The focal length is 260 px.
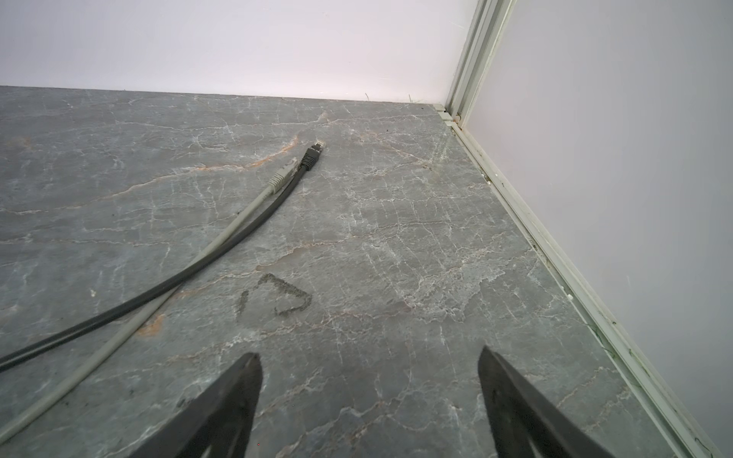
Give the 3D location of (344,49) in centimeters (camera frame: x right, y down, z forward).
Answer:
(-3.9, -23.6, 37.9)

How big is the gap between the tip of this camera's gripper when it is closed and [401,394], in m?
0.079

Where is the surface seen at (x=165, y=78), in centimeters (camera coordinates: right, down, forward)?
(-28.2, -18.1, 35.2)

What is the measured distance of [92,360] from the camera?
0.475 ft

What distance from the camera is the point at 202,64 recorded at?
0.353 m

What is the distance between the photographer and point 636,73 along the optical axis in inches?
9.08

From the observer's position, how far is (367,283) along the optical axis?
0.653ft

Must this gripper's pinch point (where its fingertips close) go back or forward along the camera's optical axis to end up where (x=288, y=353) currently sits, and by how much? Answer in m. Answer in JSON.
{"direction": "forward", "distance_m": 0.066}

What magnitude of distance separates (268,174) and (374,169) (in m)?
0.113

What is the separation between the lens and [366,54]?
39.0cm

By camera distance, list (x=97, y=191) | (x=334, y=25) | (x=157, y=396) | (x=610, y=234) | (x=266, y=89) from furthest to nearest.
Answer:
1. (x=266, y=89)
2. (x=334, y=25)
3. (x=610, y=234)
4. (x=97, y=191)
5. (x=157, y=396)

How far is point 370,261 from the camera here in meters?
0.212

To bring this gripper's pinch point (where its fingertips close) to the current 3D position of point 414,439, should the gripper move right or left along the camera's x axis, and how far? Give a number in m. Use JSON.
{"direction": "right", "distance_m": 0.025}

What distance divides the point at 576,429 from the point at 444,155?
29.8 cm

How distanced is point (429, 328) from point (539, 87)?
316 millimetres

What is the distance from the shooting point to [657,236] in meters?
0.224

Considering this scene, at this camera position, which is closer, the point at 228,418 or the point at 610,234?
the point at 228,418

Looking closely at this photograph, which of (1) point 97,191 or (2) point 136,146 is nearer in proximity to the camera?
(1) point 97,191

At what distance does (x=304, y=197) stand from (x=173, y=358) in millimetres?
147

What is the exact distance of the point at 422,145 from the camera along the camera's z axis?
33.6cm

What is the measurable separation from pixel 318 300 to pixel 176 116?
0.285m

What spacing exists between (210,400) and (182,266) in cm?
15.4

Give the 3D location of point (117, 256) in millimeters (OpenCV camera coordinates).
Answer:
(-184, 25, 186)

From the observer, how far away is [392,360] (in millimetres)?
166

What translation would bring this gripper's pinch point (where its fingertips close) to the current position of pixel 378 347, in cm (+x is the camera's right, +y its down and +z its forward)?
(0.7, 2.8, 7.6)

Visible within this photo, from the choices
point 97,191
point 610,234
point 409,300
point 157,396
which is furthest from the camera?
point 610,234

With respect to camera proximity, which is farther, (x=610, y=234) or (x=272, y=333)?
(x=610, y=234)
